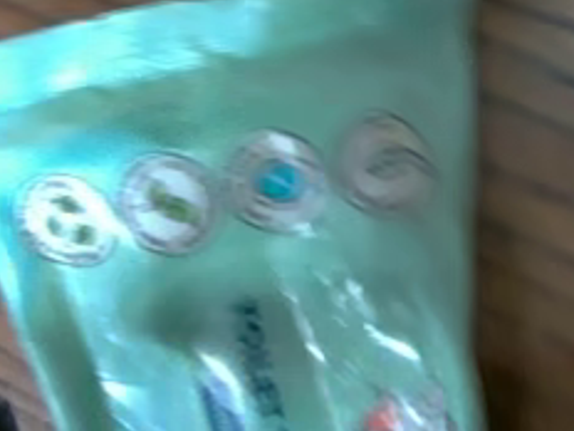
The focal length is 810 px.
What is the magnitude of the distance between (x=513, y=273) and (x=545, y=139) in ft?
0.077

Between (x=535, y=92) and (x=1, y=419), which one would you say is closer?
(x=1, y=419)

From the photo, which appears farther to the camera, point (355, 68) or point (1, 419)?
point (355, 68)

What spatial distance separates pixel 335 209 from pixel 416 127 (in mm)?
18

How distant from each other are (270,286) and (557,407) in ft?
0.189

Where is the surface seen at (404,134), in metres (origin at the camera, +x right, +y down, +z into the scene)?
(0.018, -0.012, 0.119)

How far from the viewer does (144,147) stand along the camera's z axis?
0.389 ft

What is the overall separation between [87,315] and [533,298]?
0.072 m

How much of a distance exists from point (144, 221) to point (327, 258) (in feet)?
0.088

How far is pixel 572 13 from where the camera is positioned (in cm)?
12.4

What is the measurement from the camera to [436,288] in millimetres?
120

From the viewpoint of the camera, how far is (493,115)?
5.10 inches

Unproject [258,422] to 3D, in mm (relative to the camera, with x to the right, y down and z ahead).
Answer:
(-3, 30, 121)

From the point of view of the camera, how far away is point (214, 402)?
0.400 ft

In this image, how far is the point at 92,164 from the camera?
0.121 m

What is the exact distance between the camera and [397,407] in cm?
12.0

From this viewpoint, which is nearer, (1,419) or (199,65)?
(1,419)

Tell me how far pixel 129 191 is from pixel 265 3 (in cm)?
3.5

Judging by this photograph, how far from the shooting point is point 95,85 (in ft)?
0.407

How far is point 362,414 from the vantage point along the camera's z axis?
4.72 inches

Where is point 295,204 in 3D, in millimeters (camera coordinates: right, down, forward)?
(2, -2, 117)
